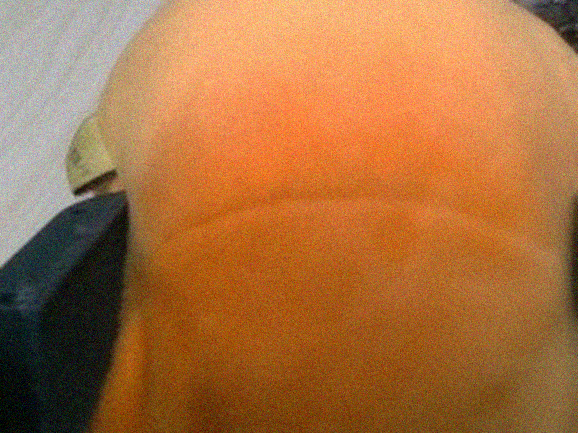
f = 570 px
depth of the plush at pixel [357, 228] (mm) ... 76
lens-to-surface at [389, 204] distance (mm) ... 75
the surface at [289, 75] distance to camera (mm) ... 78
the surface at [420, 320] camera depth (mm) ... 77
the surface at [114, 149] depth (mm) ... 96
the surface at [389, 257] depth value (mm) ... 76
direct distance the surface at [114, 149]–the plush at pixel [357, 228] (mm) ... 45
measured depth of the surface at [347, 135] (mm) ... 76
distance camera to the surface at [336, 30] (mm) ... 80
